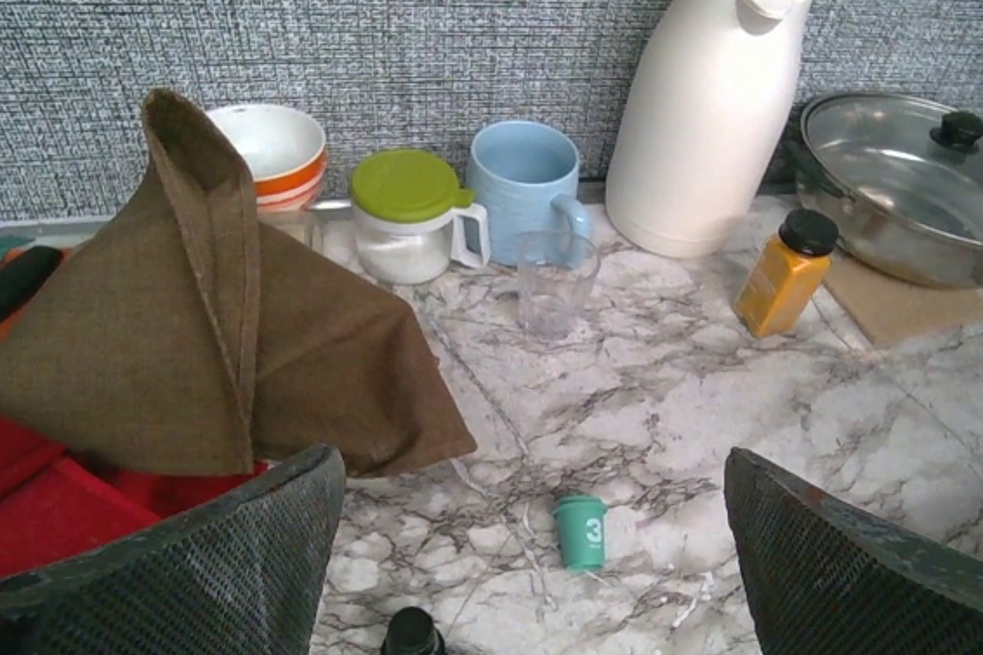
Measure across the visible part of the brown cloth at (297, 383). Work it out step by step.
Actual size ~ 25.4 cm
Endpoints: (81, 250), (427, 463)
Size in pixels = sqrt((427 - 81)**2 + (463 - 250)**2) = 406 px
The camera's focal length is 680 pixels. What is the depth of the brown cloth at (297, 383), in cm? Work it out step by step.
Depth = focal length * actual size / size in pixels = 680 * 25.4 / 406 = 42.5 cm
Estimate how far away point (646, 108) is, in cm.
55.3
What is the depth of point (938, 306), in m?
0.632
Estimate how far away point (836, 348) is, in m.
0.592
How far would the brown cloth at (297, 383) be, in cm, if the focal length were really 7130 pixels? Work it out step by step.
Depth = focal length * actual size / size in pixels = 7130 * 25.4 / 406 = 446.1 cm
